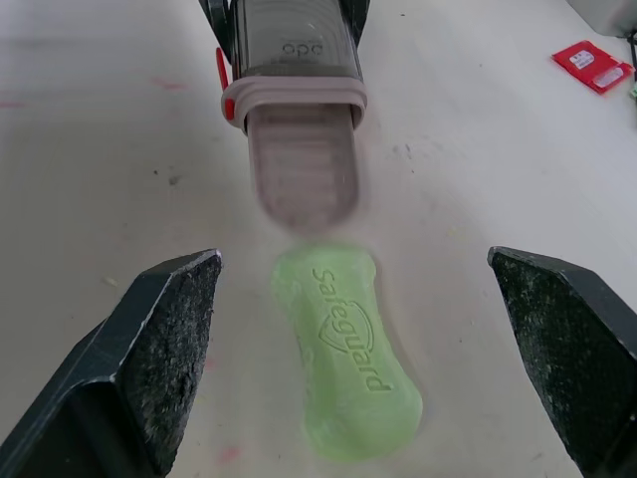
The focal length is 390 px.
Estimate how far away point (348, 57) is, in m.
0.167
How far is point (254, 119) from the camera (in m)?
0.168
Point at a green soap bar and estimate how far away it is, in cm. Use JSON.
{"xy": [343, 348], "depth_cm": 15.2}
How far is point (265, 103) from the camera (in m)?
0.158
